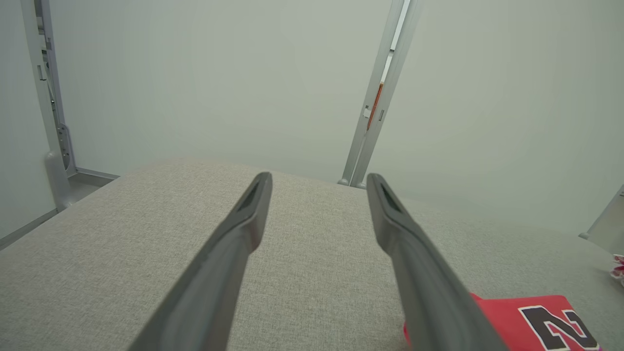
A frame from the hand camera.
[INFO] how much farther the point at column 66, row 79 is than the point at column 356, row 203: 29 cm
[INFO] how much farther the point at column 131, row 161 is than the point at column 519, row 339: 64 cm
[INFO] how much farther the point at column 136, row 104 is than the point at column 368, row 287: 50 cm
